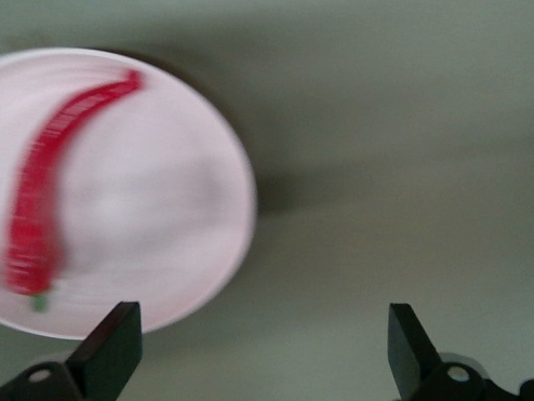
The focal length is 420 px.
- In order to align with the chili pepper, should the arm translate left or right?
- left
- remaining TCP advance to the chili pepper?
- about 86 mm
